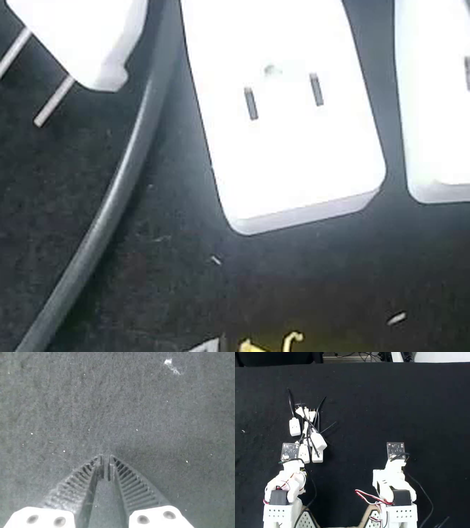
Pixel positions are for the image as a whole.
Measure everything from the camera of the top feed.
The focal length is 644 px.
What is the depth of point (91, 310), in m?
0.131
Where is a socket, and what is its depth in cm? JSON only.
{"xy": [277, 105], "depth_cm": 11.9}
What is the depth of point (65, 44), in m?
0.121
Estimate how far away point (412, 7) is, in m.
0.126
